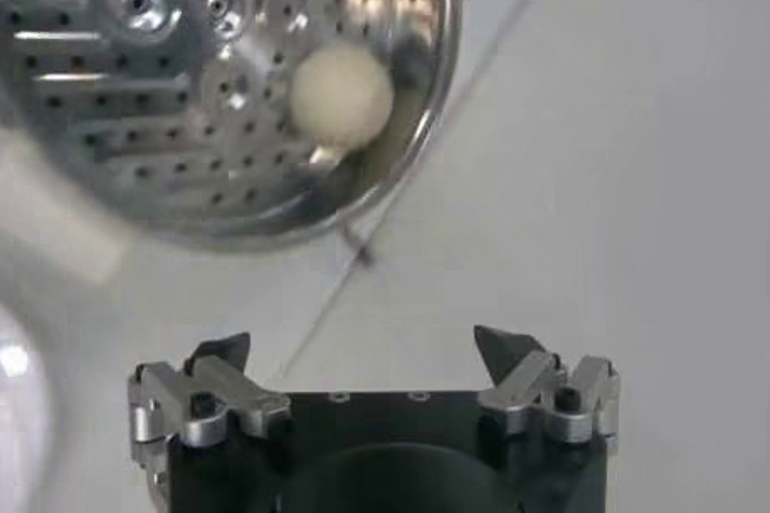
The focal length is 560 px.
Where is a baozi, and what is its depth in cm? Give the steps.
Location: (340, 95)
Edge pixels: (318, 143), (365, 48)
Apparent size = sqrt((365 - 318)**2 + (143 - 48)**2) = 106 px
Physical size ~ 7.4 cm
Depth = focal length * physical size / apparent size = 560 * 7.4 / 106 = 39.1 cm
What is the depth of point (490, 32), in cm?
69.6
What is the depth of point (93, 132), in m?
0.330
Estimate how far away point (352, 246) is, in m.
0.621
